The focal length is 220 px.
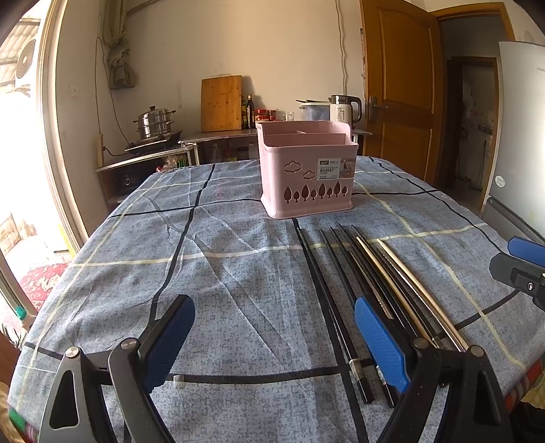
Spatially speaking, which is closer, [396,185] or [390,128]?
[396,185]

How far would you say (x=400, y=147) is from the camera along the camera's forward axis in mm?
1450

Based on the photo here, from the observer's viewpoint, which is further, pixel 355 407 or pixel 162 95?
pixel 162 95

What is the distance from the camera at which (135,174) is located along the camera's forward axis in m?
1.350

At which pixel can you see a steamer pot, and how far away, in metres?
[155, 122], 1.238 metres

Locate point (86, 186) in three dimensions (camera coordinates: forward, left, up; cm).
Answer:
(106.0, 119.5, 24.8)

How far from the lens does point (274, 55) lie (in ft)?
4.538

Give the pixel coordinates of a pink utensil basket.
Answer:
(307,173)

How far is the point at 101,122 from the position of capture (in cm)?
111.7

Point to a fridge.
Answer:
(533, 137)

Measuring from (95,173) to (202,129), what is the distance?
0.860 m

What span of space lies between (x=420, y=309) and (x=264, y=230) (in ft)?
0.708

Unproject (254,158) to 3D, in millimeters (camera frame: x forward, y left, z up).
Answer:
(1623, 135, 473)

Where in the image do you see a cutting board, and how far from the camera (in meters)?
(221, 103), 1.476 meters

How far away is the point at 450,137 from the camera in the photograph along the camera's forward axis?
7.279 ft

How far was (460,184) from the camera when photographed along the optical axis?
8.233 feet

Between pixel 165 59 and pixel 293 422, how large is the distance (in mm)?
2041

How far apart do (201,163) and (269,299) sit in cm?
132.3

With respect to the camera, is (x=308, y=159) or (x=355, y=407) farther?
(x=308, y=159)

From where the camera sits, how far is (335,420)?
9.8 cm

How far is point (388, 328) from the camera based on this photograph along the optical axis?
2.96 inches
